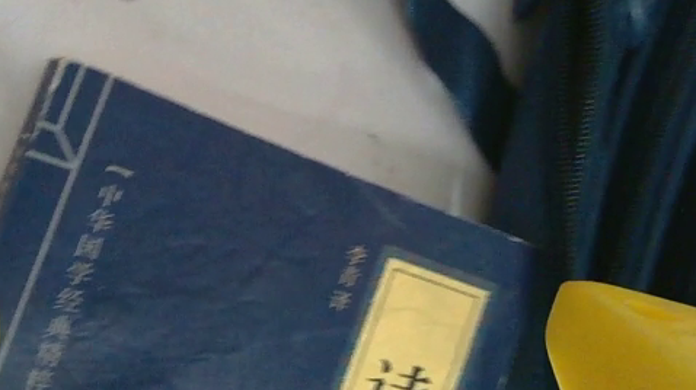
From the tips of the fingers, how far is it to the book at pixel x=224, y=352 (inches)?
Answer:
1.3
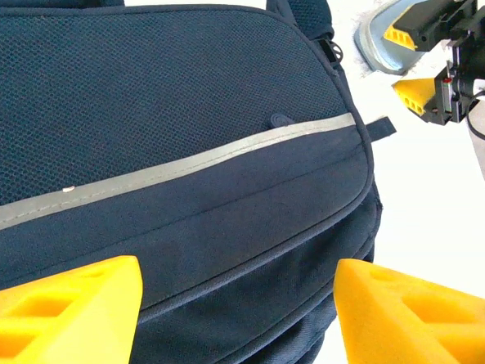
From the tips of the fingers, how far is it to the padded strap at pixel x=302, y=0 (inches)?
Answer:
10.7
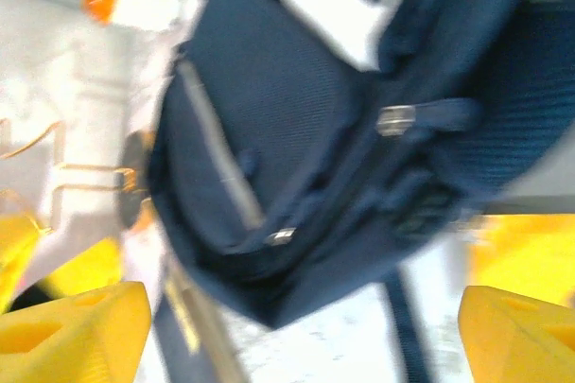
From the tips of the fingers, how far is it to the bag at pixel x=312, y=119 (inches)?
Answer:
4.8
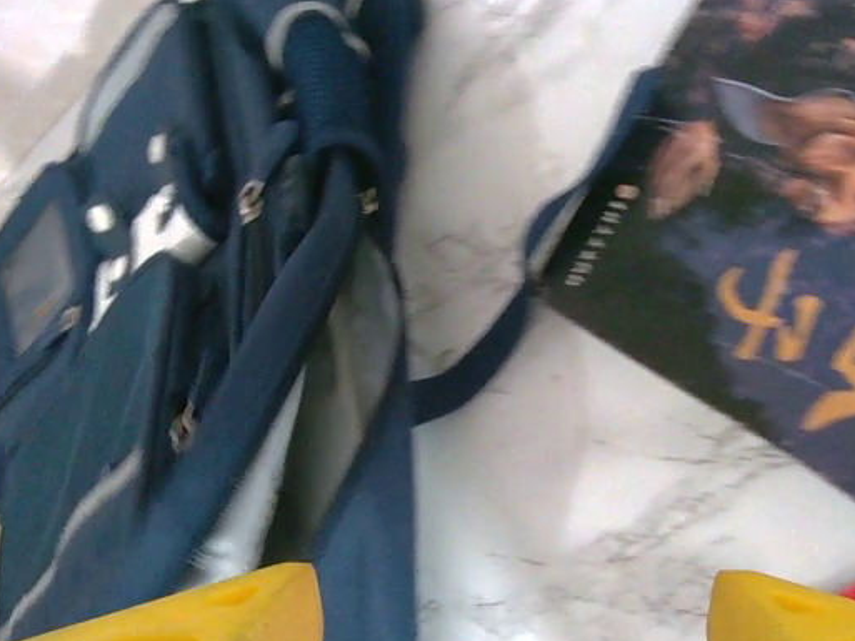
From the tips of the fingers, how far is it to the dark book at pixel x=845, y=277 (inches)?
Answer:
6.0
